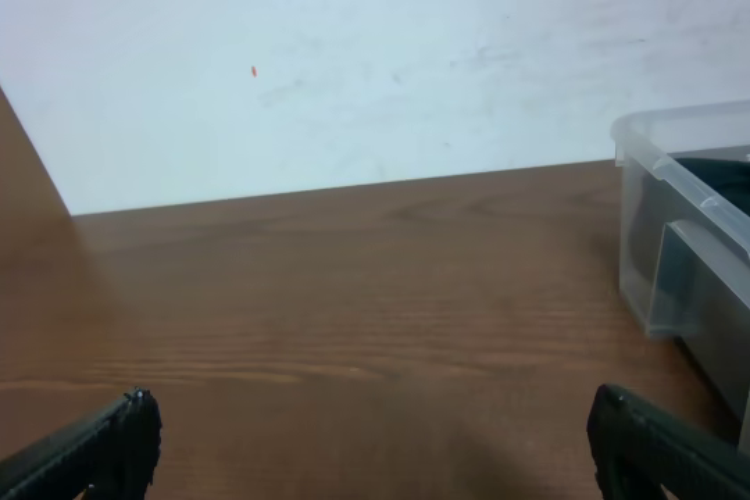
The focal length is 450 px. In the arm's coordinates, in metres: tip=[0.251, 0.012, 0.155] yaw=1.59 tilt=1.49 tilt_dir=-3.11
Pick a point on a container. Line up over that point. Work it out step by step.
Container: pixel (729, 282)
Going straight down, the gripper lands: below the image
Gap right in the image ≈ 0.165 m
Gap up in the image ≈ 0.108 m
Image right, in the arm's axes = (cos(yaw), sin(yaw)) = (cos(1.59), sin(1.59)) = (-0.019, 1.000)
Image up, in the arm's axes = (-sin(yaw), cos(yaw)) = (-1.000, -0.019)
Move = gap right × image right + gap up × image up = 0.165 × (-0.019, 1.000) + 0.108 × (-1.000, -0.019) = (-0.111, 0.163) m
New position = tip + move = (0.251, 0.012) + (-0.111, 0.163) = (0.140, 0.175) m
Length of the move = √((-0.111)² + 0.163²) = 0.197 m
Already lined up (within 0.02 m)? 0.197 ≥ 0.02, so no
